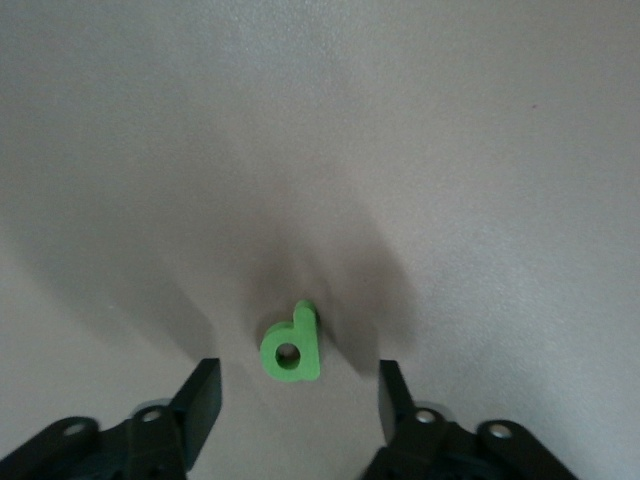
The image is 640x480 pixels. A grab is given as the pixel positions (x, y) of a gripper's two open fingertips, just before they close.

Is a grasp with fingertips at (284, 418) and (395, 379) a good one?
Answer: No

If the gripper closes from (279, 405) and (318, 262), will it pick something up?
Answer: Yes

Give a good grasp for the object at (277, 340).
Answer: [[244, 347], [341, 344]]

